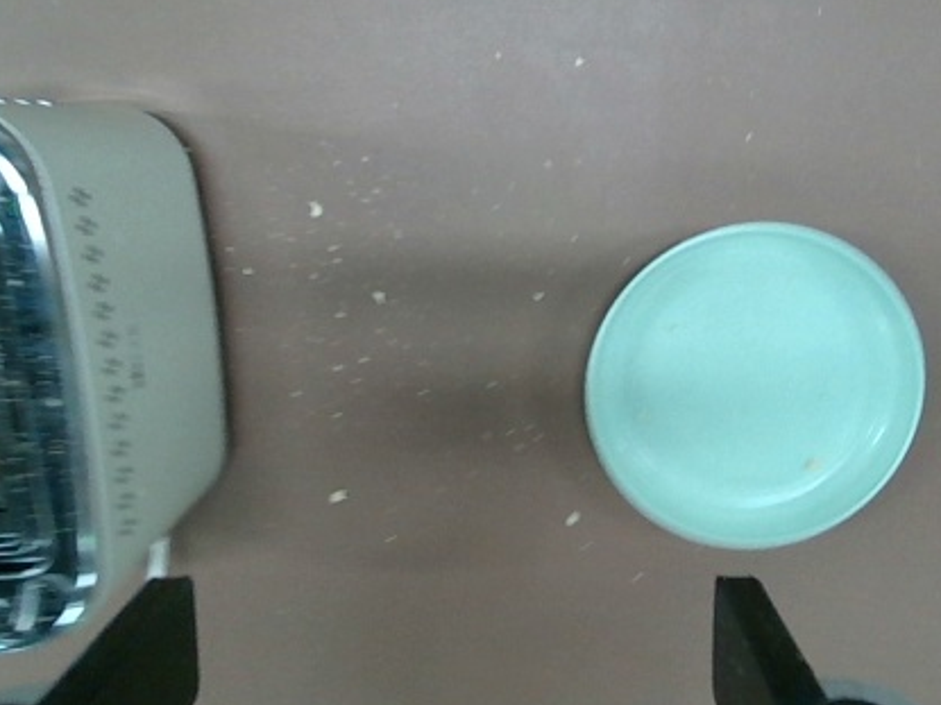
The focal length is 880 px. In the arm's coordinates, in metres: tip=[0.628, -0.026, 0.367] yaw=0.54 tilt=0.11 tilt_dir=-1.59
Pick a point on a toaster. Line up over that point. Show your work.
Toaster: at (3, 372)
Spot straight below the gripper: (531, 255)
Offset right in the picture ≈ -0.216 m
Offset up in the picture ≈ -0.016 m
Picture right, in the arm's axes = (cos(yaw), sin(yaw)) = (cos(0.54), sin(0.54)) = (0.858, 0.514)
Picture up, in the arm's axes = (-sin(yaw), cos(yaw)) = (-0.514, 0.858)
Move = offset right × picture right + offset up × picture up = -0.216 × (0.858, 0.514) + (-0.016) × (-0.514, 0.858) = (-0.177, -0.125) m
Target = tip + move = (0.628, -0.026) + (-0.177, -0.125) = (0.451, -0.151) m
Length of the move = √((-0.177)² + (-0.125)²) = 0.217 m
Already lined up (within 0.02 m)? 0.217 ≥ 0.02, so no
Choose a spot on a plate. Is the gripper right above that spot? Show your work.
Plate: at (756, 368)
Spot straight below the gripper: (531, 255)
Offset right in the picture ≈ 0.136 m
Offset up in the picture ≈ -0.070 m
Picture right, in the arm's axes = (cos(yaw), sin(yaw)) = (cos(0.54), sin(0.54)) = (0.858, 0.514)
Picture up, in the arm's axes = (-sin(yaw), cos(yaw)) = (-0.514, 0.858)
Move = offset right × picture right + offset up × picture up = 0.136 × (0.858, 0.514) + (-0.070) × (-0.514, 0.858) = (0.153, 0.010) m
Target = tip + move = (0.628, -0.026) + (0.153, 0.010) = (0.781, -0.016) m
Length of the move = √(0.153² + 0.010²) = 0.153 m
Lined up (within 0.02 m)? 0.153 ≥ 0.02, so no
